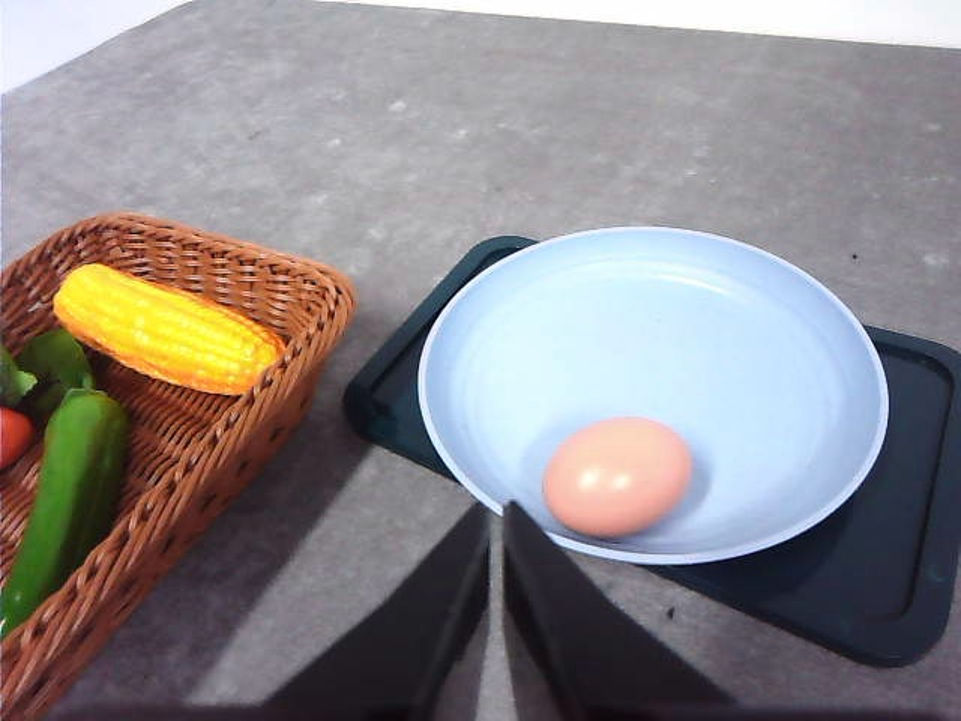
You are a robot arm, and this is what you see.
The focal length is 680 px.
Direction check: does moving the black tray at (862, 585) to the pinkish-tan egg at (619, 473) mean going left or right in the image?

Left.

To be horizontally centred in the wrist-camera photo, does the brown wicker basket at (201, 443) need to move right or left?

Right.

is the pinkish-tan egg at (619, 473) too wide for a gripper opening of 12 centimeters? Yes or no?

No.

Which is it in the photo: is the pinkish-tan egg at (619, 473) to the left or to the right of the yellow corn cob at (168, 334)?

Right.

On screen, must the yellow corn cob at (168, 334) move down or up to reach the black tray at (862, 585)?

Down.

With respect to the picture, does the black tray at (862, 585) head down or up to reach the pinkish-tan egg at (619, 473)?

Up.

